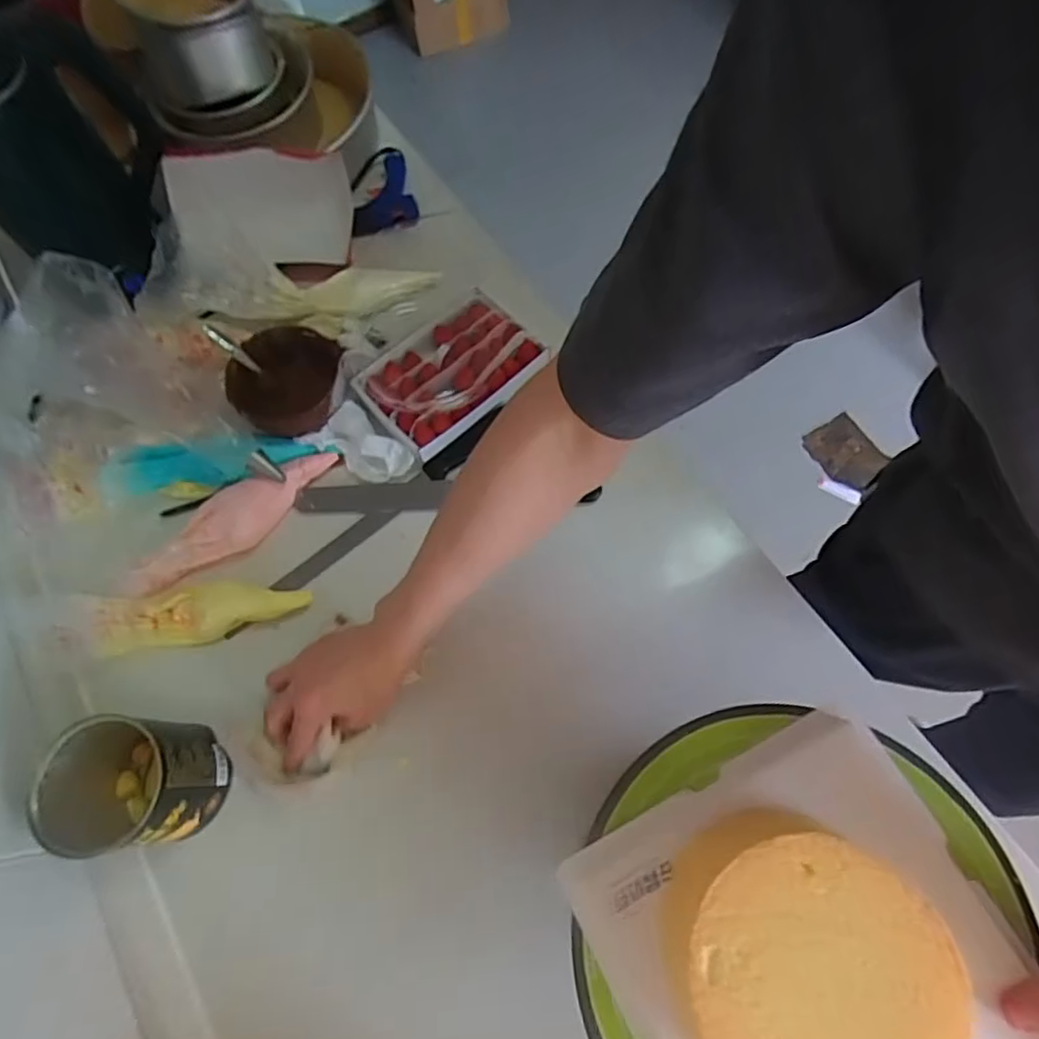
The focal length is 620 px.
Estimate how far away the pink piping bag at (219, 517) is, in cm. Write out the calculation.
Opposite edges: (137, 596), (323, 453)
Real size ≈ 23.9 cm
Size in pixels = sqrt((323 - 137)^2 + (596 - 453)^2) = 235 px
Depth = focal length * real size / size in pixels = 620 * 23.9 / 235 = 63.1 cm
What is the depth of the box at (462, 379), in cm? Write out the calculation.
Opposite edges: (383, 427), (519, 323)
Real size ≈ 19.1 cm
Size in pixels = sqrt((519 - 383)^2 + (427 - 323)^2) = 171 px
Depth = focal length * real size / size in pixels = 620 * 19.1 / 171 = 69.3 cm
